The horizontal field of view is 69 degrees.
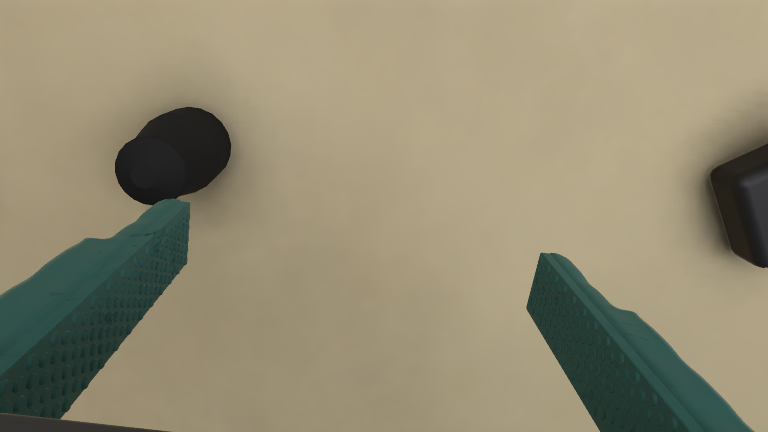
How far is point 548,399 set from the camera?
42.1cm

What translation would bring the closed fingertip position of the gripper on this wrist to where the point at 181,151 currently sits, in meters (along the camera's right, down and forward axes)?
(-0.095, -0.048, 0.074)

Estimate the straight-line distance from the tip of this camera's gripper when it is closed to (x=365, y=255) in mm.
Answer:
172

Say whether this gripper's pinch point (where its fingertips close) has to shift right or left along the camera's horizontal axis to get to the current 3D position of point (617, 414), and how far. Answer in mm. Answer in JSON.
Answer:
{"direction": "right", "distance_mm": 66}

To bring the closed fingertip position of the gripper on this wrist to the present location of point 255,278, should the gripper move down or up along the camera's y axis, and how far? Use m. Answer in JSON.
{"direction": "down", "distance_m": 0.027}

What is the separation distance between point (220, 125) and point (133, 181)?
84mm

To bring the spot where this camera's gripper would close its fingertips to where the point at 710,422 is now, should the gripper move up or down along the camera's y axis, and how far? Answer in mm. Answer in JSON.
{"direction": "down", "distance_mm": 27}

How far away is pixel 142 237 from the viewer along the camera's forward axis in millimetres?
161

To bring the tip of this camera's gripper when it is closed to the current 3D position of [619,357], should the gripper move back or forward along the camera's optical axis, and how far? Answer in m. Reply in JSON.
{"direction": "back", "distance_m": 0.066}

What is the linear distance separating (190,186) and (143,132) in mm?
36

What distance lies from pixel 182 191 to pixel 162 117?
0.054 m

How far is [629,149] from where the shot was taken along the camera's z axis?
365 millimetres

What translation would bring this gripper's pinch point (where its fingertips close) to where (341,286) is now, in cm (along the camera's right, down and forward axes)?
(-2.2, 3.3, 17.8)

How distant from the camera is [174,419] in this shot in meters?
0.412

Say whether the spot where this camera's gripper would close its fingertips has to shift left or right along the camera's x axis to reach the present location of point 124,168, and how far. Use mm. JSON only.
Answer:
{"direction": "left", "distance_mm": 120}

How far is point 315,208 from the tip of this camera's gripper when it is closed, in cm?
16.6

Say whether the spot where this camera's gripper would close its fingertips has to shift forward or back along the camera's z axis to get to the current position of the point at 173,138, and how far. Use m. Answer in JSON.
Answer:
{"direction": "forward", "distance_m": 0.079}

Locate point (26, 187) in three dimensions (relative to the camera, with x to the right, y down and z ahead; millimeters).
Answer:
(-228, -18, 355)

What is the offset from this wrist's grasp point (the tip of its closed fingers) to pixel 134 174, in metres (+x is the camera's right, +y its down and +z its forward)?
(-0.114, -0.036, 0.063)

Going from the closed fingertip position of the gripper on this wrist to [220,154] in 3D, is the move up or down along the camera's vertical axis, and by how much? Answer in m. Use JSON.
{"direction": "up", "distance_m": 0.051}
